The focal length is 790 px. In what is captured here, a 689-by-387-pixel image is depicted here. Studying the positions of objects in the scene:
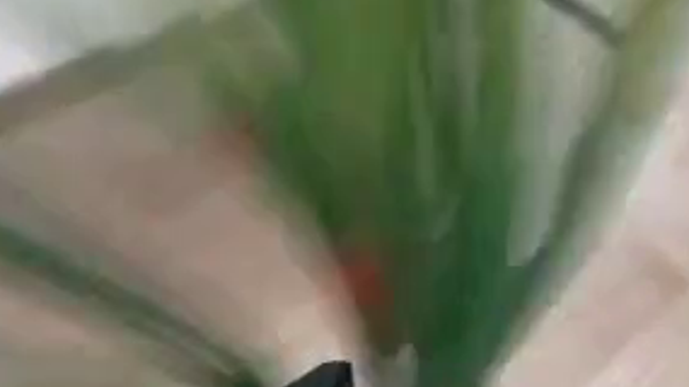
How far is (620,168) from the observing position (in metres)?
0.38

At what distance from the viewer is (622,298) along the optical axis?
33.1 centimetres

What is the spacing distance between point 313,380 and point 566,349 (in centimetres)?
23.6

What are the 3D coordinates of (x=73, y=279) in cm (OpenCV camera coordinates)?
(-9.2, 3.1, 29.0)

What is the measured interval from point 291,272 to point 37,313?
8.7 centimetres

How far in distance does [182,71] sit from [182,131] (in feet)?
0.10

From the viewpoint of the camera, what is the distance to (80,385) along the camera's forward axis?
10.62 inches

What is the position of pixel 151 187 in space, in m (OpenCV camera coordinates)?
(-0.072, -0.002, 0.317)

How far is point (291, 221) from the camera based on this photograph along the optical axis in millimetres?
321

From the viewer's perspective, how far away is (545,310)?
1.055 ft

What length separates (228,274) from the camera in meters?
0.30

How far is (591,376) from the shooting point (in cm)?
30.7

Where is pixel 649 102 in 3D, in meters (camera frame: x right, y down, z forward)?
(0.164, -0.050, 0.406)

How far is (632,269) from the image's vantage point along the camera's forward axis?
1.119 ft

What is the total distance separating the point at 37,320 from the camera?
280mm

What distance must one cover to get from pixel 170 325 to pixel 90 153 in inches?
3.07

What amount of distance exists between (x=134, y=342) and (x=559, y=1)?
29.2 centimetres

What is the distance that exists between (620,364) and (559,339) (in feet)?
0.09
